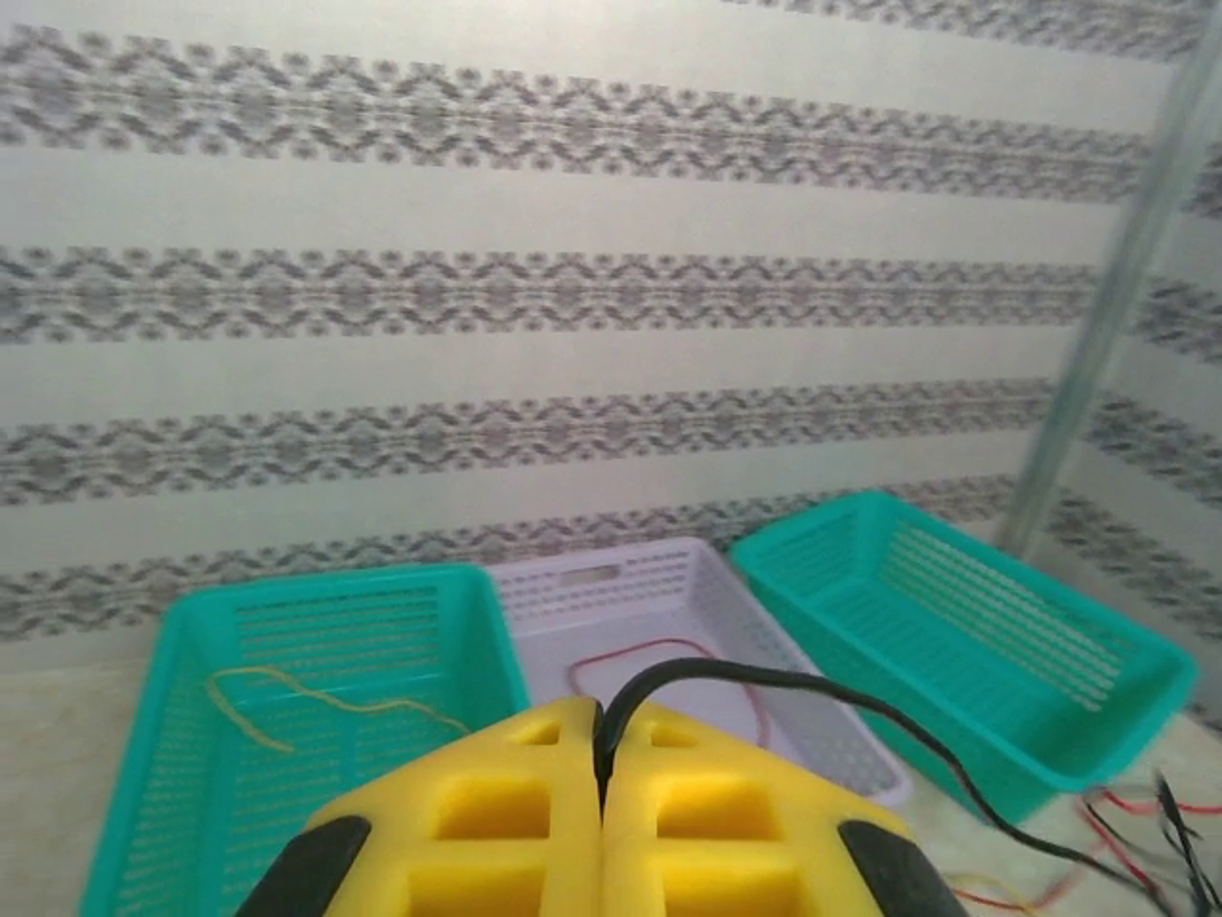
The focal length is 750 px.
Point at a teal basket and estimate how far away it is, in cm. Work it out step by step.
Pixel: (205, 807)
Edges: (103, 829), (474, 568)
Span in pixels = √((474 − 103)² + (829 − 568)²) = 454 px
Actual span ≈ 32.1 cm
Distance = focal length × actual span / span in pixels = 750 × 32.1 / 454 = 53.0 cm
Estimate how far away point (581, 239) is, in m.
0.64
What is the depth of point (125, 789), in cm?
45.0
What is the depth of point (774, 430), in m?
0.80
